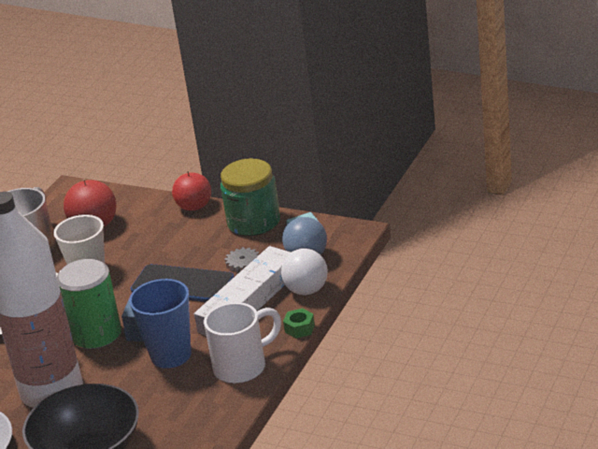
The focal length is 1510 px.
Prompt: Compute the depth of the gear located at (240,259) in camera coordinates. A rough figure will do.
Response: 2.3 m

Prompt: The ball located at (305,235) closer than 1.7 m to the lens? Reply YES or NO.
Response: NO

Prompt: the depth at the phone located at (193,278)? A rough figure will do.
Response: 2.2 m

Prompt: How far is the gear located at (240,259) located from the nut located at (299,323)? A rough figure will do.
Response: 0.2 m

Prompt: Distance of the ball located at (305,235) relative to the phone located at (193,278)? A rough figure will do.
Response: 0.2 m

